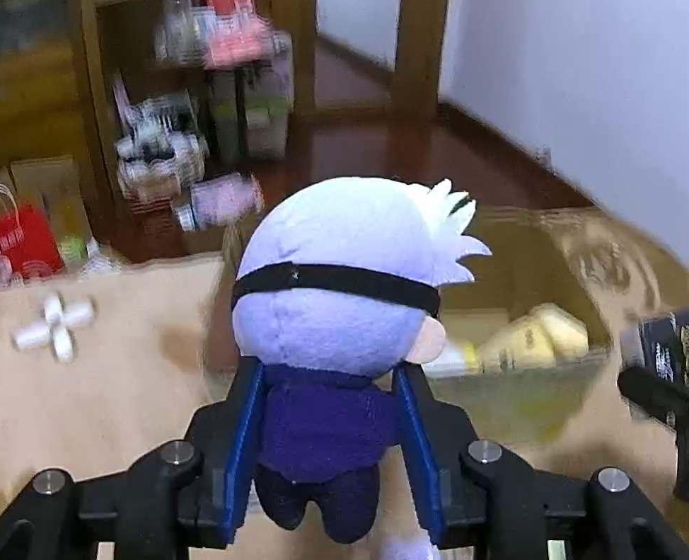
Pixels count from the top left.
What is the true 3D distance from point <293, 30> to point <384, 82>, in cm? Around 55.5 centimeters.
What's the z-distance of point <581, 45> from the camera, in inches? Around 47.2 inches.
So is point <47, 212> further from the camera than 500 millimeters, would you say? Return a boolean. true
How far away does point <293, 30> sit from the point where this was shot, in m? That's 1.645 meters.
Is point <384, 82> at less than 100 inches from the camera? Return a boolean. true
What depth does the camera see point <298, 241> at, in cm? Maybe 10.9 centimeters.
